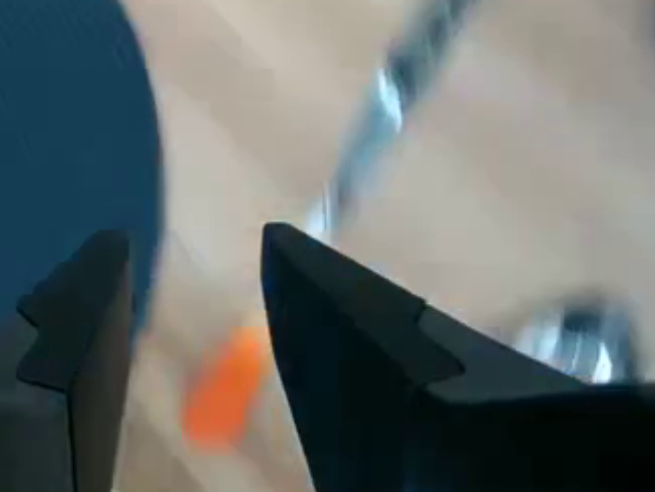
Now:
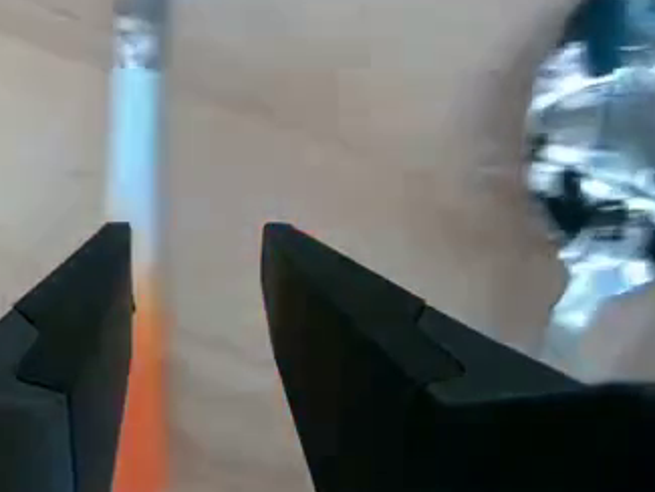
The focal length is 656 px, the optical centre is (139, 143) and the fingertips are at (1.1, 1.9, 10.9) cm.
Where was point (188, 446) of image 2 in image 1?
[253, 428]
